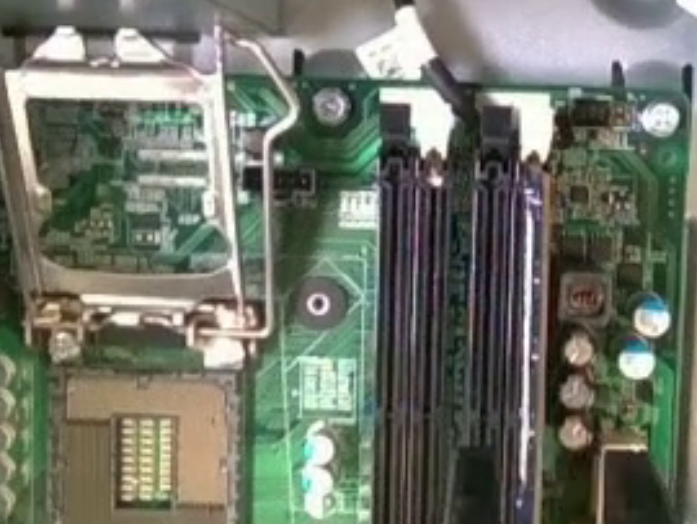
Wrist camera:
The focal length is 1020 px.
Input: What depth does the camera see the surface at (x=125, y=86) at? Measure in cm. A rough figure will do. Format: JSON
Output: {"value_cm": 20}
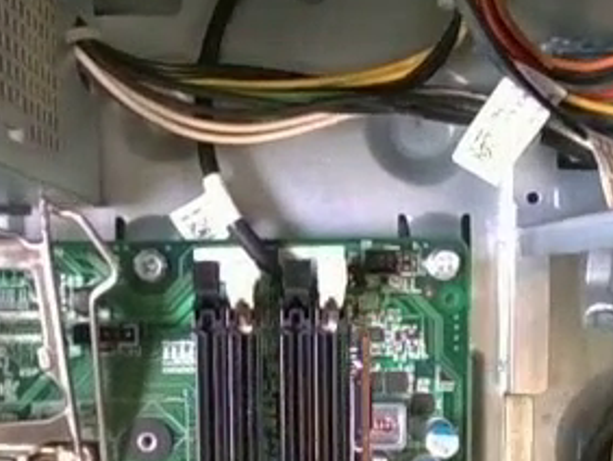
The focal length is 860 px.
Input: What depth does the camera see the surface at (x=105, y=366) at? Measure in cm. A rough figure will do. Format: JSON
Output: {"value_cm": 21}
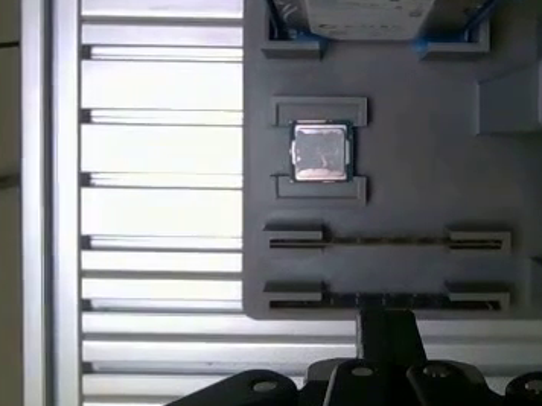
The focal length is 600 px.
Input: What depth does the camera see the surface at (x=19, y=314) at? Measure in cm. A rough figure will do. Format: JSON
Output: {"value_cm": 128}
